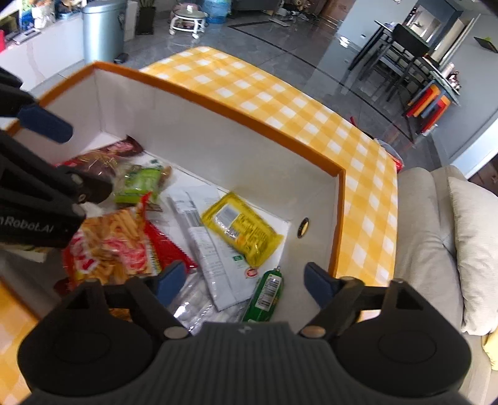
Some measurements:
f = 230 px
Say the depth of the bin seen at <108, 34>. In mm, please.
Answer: 775 millimetres
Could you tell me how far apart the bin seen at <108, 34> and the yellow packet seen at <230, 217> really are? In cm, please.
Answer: 126.1 centimetres
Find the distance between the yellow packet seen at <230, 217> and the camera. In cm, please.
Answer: 23.6 centimetres
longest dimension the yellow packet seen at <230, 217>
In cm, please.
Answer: 7.8 centimetres
